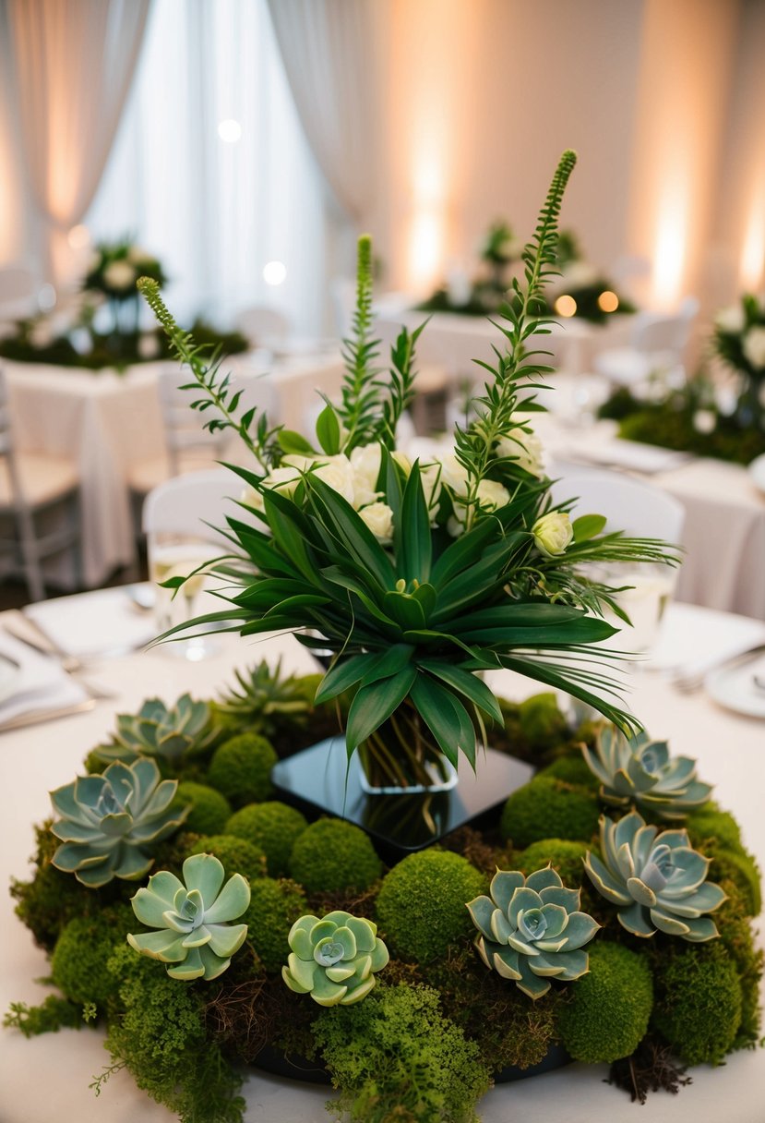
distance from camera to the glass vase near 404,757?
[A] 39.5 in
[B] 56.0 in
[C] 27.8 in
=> B
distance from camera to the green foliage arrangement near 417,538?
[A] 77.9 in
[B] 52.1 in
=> B
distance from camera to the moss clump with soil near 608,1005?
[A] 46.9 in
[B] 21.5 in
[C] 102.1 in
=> A
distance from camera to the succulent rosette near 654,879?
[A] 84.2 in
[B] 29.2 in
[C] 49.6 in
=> C
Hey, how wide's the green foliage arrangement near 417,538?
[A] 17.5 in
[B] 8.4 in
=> A
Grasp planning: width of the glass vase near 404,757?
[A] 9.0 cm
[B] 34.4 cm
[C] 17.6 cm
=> A
